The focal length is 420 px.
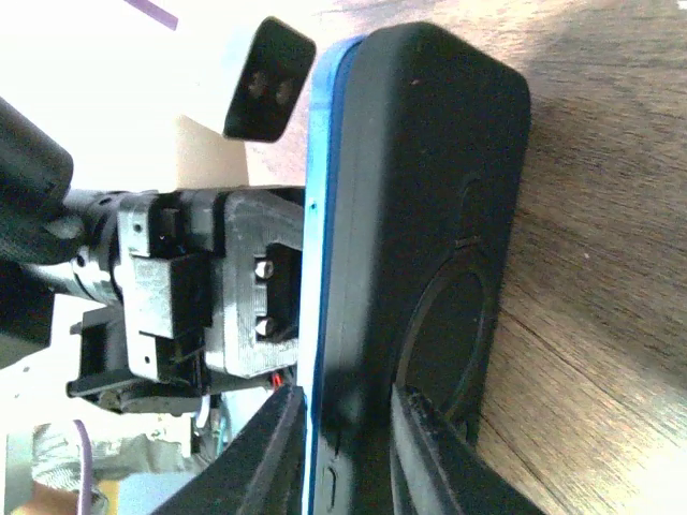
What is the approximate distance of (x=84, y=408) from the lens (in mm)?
302

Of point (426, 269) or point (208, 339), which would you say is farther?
point (208, 339)

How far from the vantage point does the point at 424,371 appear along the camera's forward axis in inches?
4.09

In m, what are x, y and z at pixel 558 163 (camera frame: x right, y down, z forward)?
(0.062, -0.027, 0.119)

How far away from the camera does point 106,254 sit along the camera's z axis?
0.169m

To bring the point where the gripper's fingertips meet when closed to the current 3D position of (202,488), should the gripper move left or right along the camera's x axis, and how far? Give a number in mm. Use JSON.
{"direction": "left", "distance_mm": 20}

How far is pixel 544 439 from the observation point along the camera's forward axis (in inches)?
4.93

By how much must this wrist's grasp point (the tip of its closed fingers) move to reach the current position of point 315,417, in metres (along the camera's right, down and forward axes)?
(-0.008, 0.003, 0.003)

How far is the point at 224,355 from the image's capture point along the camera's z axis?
15.2cm

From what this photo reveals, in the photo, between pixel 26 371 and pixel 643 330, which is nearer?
pixel 643 330

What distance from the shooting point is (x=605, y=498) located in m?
0.108

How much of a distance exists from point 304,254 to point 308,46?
101 millimetres

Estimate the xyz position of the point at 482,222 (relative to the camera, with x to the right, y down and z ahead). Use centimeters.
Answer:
(3.7, -0.9, 11.0)

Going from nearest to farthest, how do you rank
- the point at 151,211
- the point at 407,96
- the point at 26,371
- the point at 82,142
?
the point at 407,96 < the point at 151,211 < the point at 26,371 < the point at 82,142

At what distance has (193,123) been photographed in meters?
0.154

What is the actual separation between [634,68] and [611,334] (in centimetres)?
6.5

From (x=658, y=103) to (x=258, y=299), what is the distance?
12.4cm

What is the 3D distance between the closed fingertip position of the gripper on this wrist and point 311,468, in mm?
19

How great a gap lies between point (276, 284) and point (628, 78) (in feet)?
0.384

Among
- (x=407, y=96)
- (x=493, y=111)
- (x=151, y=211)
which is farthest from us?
(x=151, y=211)

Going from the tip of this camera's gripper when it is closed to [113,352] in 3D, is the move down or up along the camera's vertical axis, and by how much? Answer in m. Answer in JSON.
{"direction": "down", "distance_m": 0.033}

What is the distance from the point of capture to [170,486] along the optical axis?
1.489 meters

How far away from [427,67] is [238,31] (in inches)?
3.25

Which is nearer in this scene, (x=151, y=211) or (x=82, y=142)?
(x=151, y=211)

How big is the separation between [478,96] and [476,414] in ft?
0.338

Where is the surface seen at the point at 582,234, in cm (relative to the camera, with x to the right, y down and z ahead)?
(6.5, -0.6, 11.3)

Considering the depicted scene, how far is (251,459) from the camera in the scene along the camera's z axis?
0.061 meters
